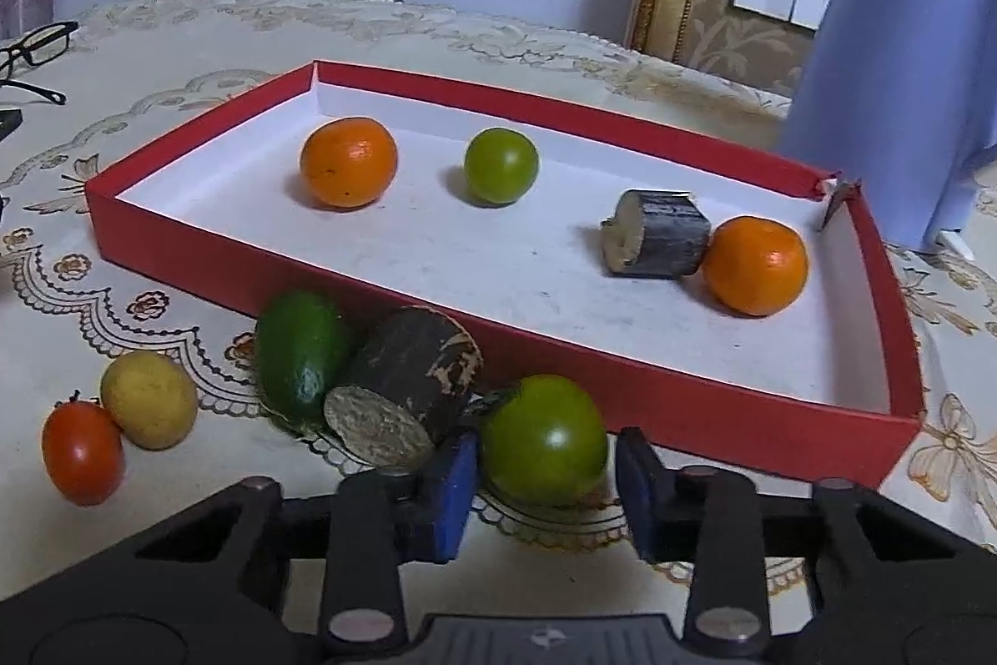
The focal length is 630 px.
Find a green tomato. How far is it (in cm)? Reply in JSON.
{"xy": [500, 156], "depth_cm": 27.4}
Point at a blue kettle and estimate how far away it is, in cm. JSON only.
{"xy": [903, 96], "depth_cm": 30.3}
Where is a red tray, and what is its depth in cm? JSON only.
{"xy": [801, 378], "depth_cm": 22.2}
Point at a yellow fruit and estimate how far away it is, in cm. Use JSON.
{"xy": [147, 393], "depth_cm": 14.1}
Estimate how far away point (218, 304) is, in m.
0.203
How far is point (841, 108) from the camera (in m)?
0.334
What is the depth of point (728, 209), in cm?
32.2
